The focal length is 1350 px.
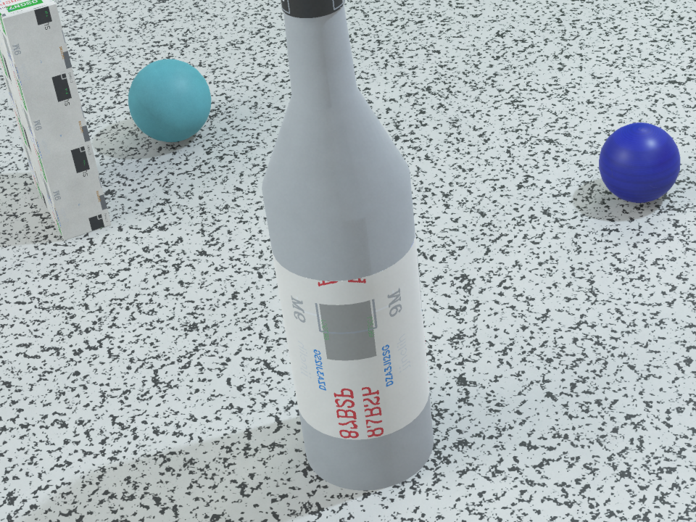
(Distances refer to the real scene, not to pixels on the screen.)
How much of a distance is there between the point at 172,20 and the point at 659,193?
0.548m

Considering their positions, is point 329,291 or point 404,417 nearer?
point 329,291

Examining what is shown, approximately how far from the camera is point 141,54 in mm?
1235

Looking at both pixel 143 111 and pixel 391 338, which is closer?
pixel 391 338

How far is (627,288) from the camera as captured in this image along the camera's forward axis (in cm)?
88.8

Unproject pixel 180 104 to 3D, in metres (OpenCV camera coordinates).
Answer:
(-0.131, -0.123, 1.059)

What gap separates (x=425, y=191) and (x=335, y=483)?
0.303 m

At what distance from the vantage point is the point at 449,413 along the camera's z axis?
809 millimetres

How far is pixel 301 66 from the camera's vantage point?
0.633 m

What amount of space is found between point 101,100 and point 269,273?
0.317 metres

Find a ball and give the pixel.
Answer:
[639,162]

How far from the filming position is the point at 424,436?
76.6 cm

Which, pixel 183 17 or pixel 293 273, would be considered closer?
pixel 293 273

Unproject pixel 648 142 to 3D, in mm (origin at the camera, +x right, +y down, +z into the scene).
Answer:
(207, -82, 929)

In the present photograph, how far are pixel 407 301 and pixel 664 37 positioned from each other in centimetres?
55.8

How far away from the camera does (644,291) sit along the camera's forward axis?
88.4 centimetres

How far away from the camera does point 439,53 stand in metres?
1.178

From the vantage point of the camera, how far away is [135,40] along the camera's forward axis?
1.259 meters
